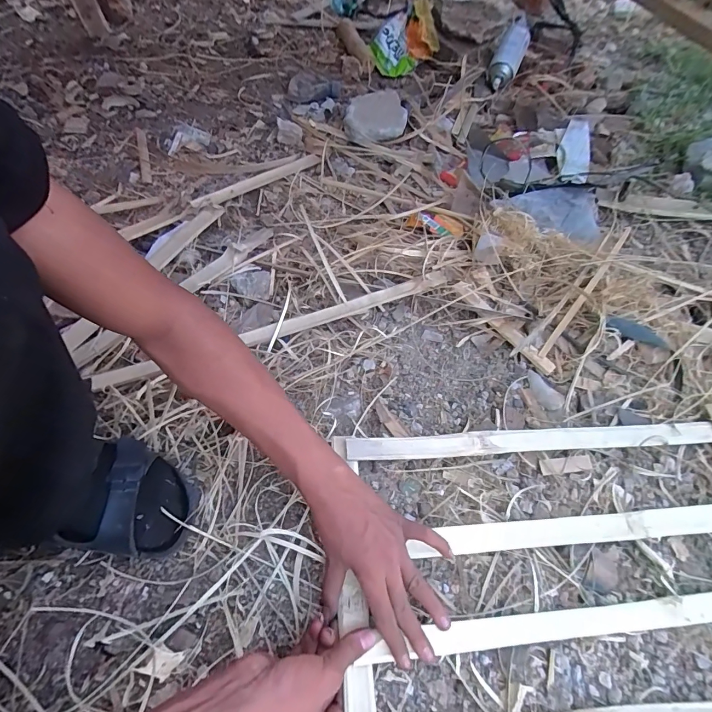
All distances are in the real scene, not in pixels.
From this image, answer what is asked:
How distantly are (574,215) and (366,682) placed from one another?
73.2cm

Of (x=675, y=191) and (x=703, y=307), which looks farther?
(x=675, y=191)

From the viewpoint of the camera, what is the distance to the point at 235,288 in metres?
0.554

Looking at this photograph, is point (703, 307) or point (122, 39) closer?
point (703, 307)

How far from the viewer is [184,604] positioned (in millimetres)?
390

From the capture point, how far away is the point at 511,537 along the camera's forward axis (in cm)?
40.5

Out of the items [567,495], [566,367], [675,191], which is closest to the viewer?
[567,495]

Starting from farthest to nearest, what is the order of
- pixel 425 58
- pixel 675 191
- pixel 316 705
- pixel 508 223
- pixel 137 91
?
1. pixel 425 58
2. pixel 137 91
3. pixel 675 191
4. pixel 508 223
5. pixel 316 705

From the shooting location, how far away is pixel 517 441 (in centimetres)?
45.2

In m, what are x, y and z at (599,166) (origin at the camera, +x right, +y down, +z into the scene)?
(0.488, -0.379, 0.753)

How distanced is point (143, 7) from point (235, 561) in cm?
128.4

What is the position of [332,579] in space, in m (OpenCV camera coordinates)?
(-0.023, 0.217, 0.366)

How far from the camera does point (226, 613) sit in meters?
0.379

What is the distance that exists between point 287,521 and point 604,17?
178.5 centimetres

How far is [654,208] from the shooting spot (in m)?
0.687

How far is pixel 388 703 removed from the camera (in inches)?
13.74

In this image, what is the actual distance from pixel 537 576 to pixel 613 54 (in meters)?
1.411

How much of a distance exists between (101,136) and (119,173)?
0.402 ft

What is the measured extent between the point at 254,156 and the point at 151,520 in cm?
66.0

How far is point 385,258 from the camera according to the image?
566 mm

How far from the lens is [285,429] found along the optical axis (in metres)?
0.357

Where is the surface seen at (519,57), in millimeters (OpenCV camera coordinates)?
(377, -685, 870)

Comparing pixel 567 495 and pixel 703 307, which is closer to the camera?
pixel 567 495
